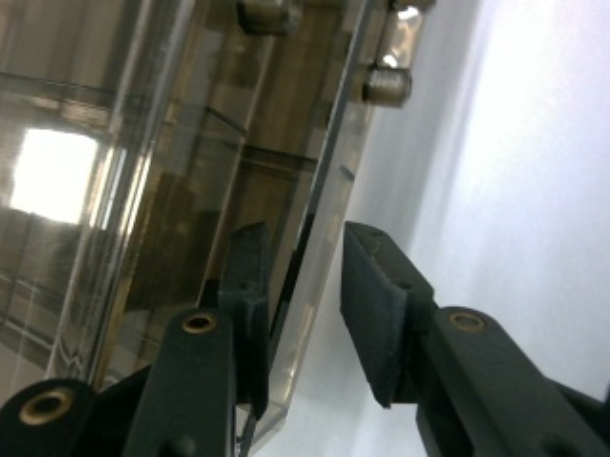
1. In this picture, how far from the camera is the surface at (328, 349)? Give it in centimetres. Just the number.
16.1
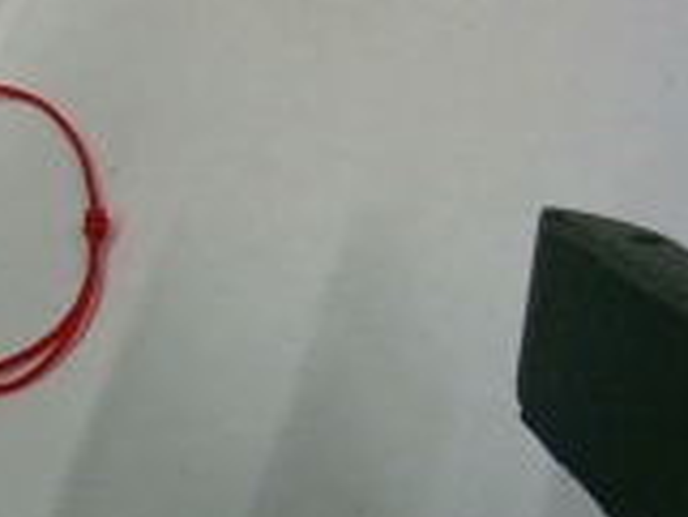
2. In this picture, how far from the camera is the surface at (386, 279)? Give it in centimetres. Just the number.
14.6
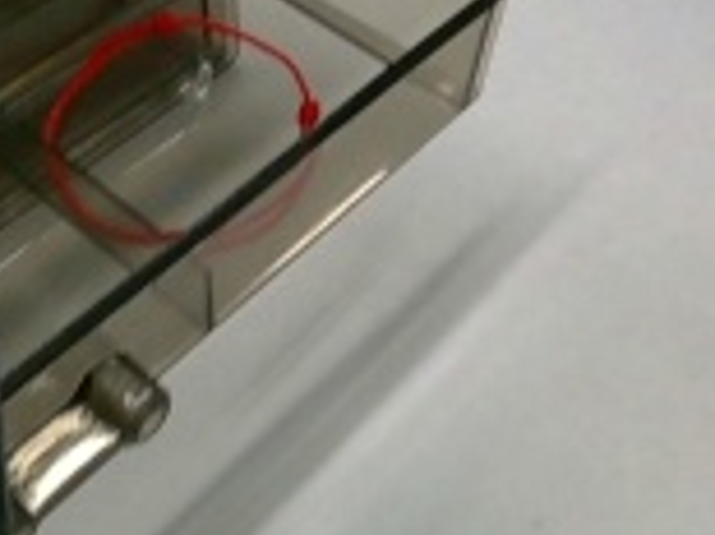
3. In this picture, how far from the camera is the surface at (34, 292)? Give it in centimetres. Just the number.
21.1
